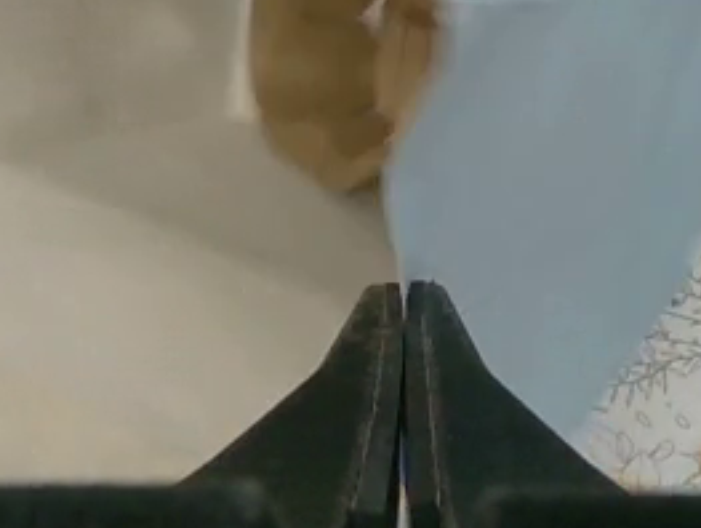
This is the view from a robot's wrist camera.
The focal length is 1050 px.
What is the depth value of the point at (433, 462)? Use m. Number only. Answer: 0.087
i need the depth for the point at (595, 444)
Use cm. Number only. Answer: 43.4
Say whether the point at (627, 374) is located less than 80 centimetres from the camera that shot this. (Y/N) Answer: Y
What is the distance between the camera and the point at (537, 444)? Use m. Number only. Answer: 0.090
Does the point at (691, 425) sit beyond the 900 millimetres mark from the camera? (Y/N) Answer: N
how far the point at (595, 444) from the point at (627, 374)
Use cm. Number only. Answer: 3.2
